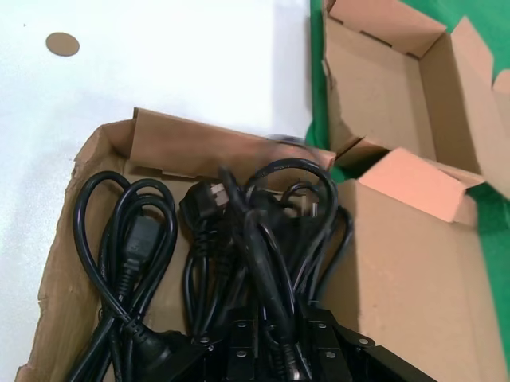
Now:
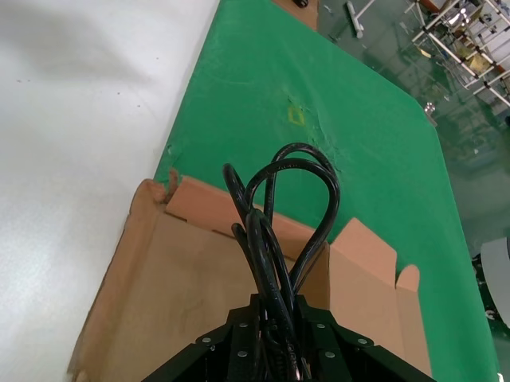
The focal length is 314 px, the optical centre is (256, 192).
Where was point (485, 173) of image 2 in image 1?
out of view
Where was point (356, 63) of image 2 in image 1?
out of view
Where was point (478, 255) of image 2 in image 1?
out of view
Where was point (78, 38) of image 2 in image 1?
out of view
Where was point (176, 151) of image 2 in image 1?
out of view
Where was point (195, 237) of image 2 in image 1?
[350, 36]
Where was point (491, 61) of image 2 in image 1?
out of view
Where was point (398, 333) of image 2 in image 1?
[499, 116]
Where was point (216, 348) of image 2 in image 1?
on the gripper
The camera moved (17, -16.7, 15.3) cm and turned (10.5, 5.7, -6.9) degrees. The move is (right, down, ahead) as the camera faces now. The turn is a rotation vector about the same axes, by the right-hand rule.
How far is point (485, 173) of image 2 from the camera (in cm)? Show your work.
Match in image 1: out of view, so can't triangulate
Estimated depth ~ 305.5 cm
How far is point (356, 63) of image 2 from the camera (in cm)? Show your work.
Match in image 1: out of view, so can't triangulate
Estimated depth ~ 70.3 cm
